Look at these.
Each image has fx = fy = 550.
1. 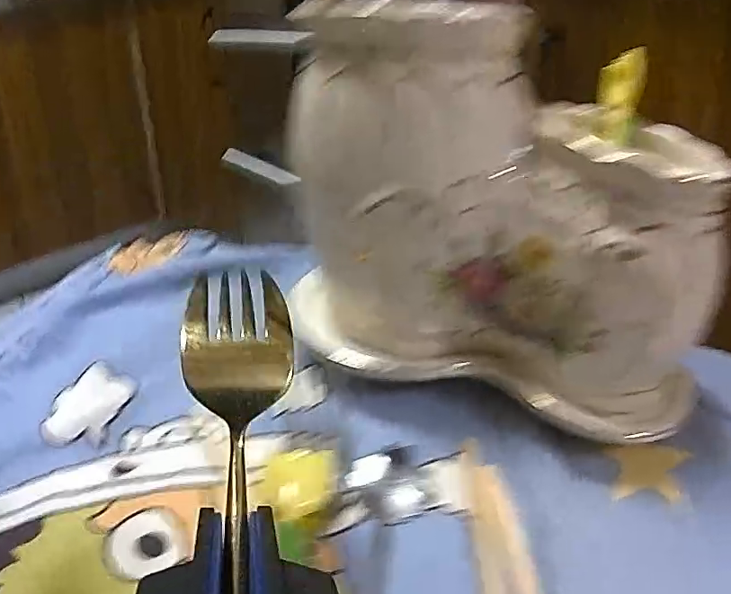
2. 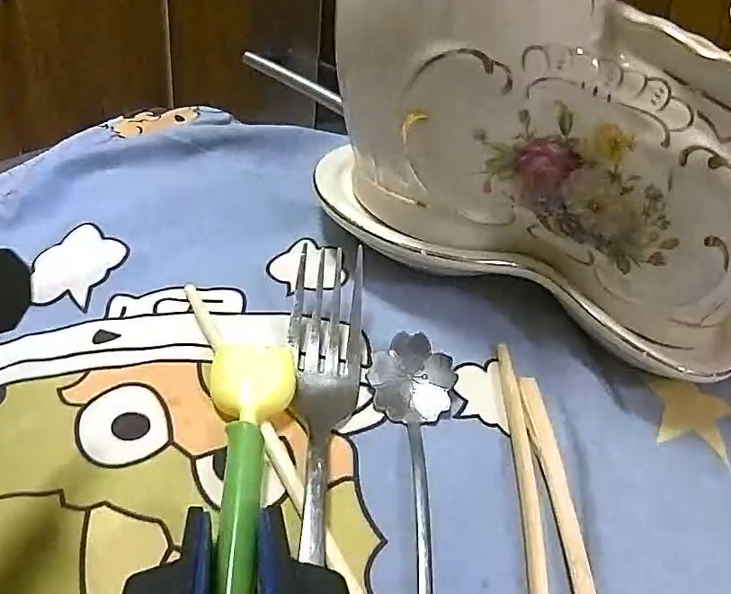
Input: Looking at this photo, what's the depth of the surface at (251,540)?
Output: 109 millimetres
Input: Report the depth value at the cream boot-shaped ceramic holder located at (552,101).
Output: 149 millimetres
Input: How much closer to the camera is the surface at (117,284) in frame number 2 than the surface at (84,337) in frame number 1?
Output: 68 millimetres
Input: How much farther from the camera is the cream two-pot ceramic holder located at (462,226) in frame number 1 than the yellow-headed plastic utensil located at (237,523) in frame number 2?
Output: 75 millimetres
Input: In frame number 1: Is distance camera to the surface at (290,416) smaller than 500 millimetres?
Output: yes
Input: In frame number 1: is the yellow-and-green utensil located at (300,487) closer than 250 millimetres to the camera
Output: yes
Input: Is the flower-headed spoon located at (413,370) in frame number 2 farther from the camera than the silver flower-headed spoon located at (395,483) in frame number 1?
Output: no
